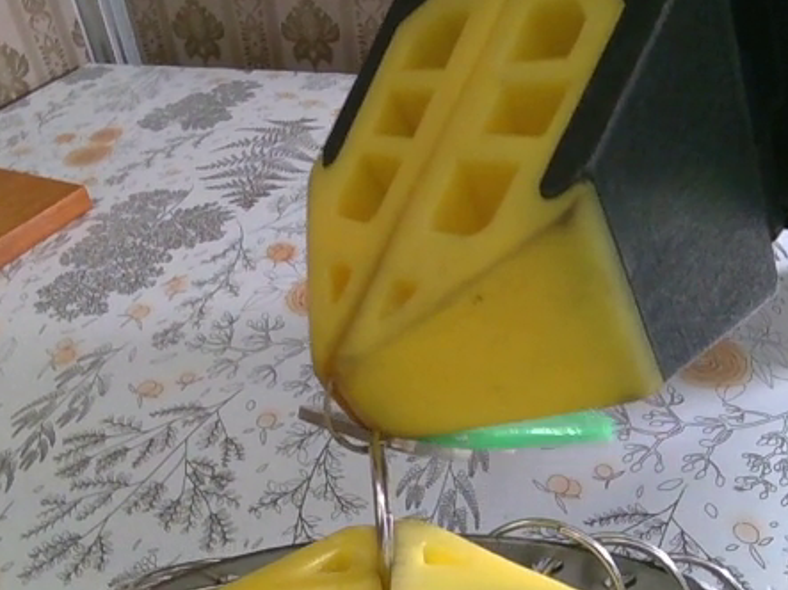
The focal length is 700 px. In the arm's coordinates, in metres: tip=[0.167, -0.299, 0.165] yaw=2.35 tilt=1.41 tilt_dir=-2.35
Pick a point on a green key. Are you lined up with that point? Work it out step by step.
Green key: at (522, 436)
Going straight down, the gripper lands: below the picture
Gap right in the picture ≈ 0.020 m
Gap up in the picture ≈ 0.010 m
Picture right, in the arm's axes = (cos(yaw), sin(yaw)) = (cos(2.35), sin(2.35)) = (-0.703, 0.711)
Picture up, in the arm's axes = (-sin(yaw), cos(yaw)) = (-0.711, -0.703)
Move = gap right × picture right + gap up × picture up = 0.020 × (-0.703, 0.711) + 0.010 × (-0.711, -0.703) = (-0.021, 0.007) m
Target = tip + move = (0.167, -0.299) + (-0.021, 0.007) = (0.146, -0.292) m
Length of the move = √((-0.021)² + 0.007²) = 0.022 m
Lined up (within 0.02 m)? 0.022 ≥ 0.02, so no
